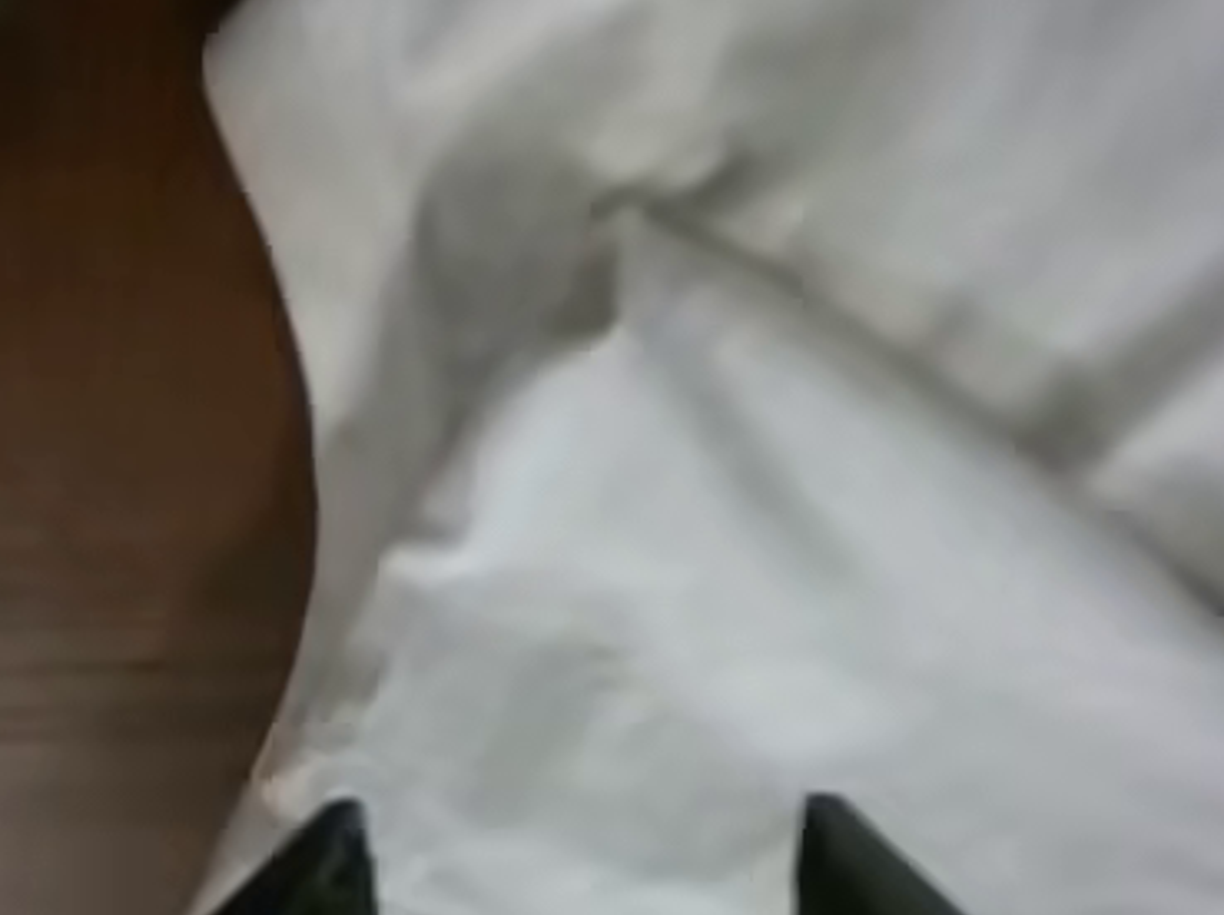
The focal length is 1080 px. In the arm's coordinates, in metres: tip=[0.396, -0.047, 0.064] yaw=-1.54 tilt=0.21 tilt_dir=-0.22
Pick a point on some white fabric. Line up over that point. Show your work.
White fabric: pixel (777, 177)
Where the gripper would land: (563, 559)
Error right in the image ≈ 0.031 m
Error up in the image ≈ 0.060 m
Image right, in the arm's axes = (cos(yaw), sin(yaw)) = (cos(-1.54), sin(-1.54)) = (0.031, -1.000)
Image up, in the arm's axes = (-sin(yaw), cos(yaw)) = (1.000, 0.031)
Move = error right * image right + error up * image up = 0.031 * (0.031, -1.000) + 0.060 * (1.000, 0.031) = (0.061, -0.029) m
Target = tip + move = (0.396, -0.047) + (0.061, -0.029) = (0.457, -0.076) m
Distance to move = sqrt(0.061^2 + (-0.029)^2) = 0.068 m
Lined up before the move (within 0.02 m)? 0.068 >= 0.02, so no
